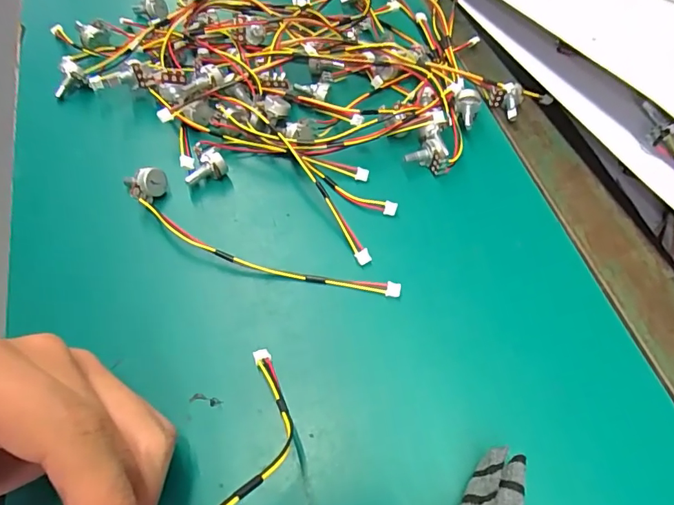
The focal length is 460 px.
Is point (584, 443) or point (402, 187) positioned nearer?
point (584, 443)

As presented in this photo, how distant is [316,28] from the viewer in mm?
313

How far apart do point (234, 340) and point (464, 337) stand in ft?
0.381

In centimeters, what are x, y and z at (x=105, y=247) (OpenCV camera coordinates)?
(-13.1, -0.3, 27.0)

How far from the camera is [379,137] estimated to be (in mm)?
290

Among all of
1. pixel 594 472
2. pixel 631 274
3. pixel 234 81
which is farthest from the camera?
pixel 234 81

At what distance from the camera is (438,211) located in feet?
0.900

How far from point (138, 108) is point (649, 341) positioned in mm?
336

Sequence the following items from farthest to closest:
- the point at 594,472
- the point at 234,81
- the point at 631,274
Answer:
the point at 234,81
the point at 631,274
the point at 594,472

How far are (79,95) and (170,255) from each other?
14.7 centimetres

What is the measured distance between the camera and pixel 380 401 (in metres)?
0.222

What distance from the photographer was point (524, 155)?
296 millimetres

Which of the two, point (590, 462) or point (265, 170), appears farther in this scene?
point (265, 170)

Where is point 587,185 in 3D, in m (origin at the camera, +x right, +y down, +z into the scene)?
(0.156, -0.042, 0.282)

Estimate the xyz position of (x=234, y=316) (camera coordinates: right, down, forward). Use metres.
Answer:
(-0.053, 0.033, 0.242)

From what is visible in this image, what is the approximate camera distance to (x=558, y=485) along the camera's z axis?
0.209 m

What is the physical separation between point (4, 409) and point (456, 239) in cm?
21.1

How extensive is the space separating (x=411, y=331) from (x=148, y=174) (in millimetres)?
167

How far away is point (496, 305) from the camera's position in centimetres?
23.9

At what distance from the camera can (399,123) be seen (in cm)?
28.7

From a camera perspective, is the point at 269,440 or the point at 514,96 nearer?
the point at 269,440

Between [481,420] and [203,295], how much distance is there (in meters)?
0.155

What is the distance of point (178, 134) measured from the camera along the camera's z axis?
0.306 m
